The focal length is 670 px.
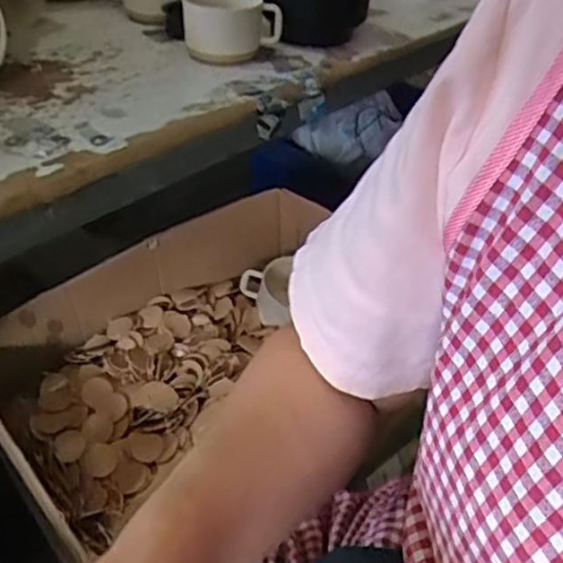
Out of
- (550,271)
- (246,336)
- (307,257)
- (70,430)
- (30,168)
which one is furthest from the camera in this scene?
(246,336)

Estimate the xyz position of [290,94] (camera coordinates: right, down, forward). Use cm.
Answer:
(1.0, -20.4, 72.8)

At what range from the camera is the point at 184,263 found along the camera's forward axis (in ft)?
2.643

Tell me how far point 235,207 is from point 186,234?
0.067 metres

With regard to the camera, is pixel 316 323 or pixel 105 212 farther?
pixel 105 212

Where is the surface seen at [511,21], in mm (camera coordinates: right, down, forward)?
(85, -97, 246)

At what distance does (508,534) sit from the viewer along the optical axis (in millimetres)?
229

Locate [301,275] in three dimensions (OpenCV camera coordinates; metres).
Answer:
(0.012, -0.003, 0.389)

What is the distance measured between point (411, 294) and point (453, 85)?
9.9 centimetres

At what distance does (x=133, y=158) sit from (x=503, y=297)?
1.390 ft

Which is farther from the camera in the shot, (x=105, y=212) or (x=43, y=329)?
(x=43, y=329)

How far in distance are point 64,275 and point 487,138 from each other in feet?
1.715

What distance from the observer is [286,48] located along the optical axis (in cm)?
80.3

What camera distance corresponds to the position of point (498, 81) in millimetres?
250

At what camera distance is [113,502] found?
61.6cm

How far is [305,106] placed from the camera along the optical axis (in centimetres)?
75.2

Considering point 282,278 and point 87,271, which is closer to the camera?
point 87,271

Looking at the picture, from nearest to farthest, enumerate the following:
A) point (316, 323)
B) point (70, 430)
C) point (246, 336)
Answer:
point (316, 323) < point (70, 430) < point (246, 336)

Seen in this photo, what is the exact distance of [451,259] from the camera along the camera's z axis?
27.1 centimetres

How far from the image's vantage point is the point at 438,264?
30.1cm

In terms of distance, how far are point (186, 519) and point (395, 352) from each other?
0.140 metres

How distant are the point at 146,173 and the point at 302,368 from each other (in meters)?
0.308

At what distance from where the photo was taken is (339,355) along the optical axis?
350mm
